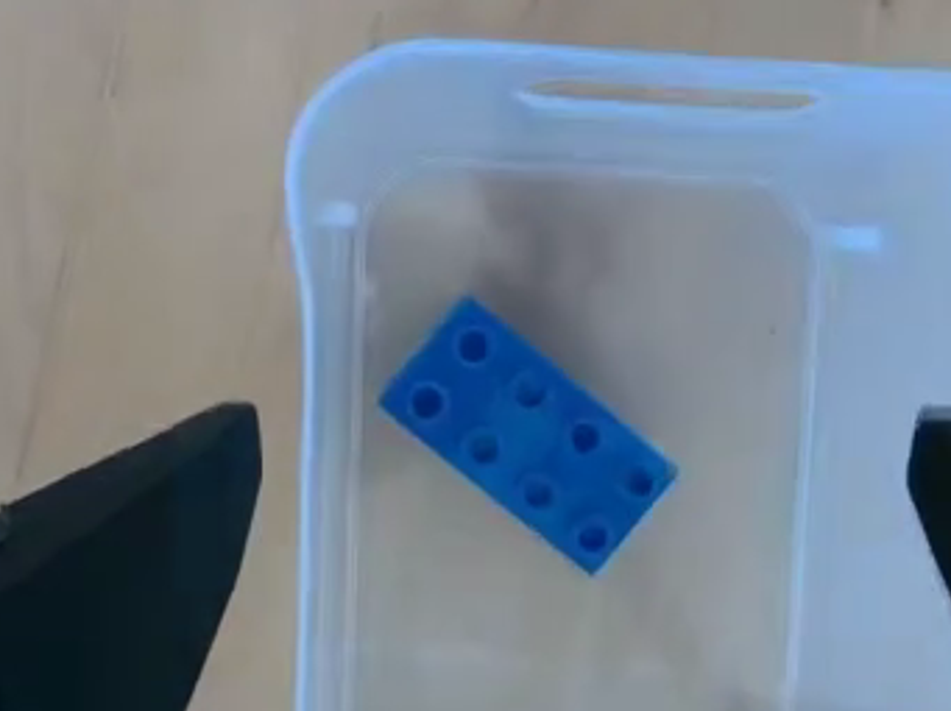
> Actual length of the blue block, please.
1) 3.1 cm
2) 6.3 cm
2)
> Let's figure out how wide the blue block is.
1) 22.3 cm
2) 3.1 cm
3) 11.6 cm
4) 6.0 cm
2)
